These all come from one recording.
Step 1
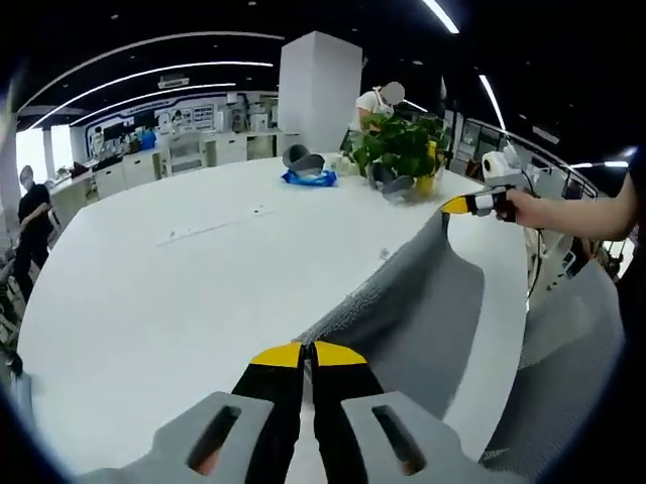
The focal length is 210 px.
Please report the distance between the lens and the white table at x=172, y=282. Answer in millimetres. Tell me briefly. About 271 mm from the camera.
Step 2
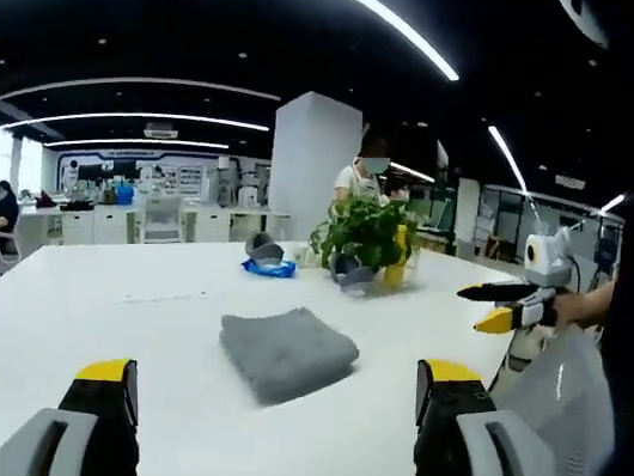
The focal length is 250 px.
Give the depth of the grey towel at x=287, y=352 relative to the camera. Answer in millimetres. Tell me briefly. Estimated at 353 mm.
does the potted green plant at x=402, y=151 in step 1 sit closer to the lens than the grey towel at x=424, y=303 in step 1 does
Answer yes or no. No.
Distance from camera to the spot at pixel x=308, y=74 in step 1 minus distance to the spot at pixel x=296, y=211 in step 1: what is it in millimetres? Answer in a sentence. The gap is 2046 mm.
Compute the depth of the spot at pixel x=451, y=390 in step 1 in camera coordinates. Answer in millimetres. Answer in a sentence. It's about 154 mm away.
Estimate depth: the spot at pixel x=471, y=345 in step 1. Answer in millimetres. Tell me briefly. 204 mm from the camera.
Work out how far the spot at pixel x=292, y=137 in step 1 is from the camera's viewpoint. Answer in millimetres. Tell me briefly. Roughly 2993 mm.
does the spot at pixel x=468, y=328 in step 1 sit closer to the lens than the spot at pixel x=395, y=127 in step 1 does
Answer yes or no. Yes.
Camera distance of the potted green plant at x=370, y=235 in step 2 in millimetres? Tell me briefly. Looks like 787 mm.
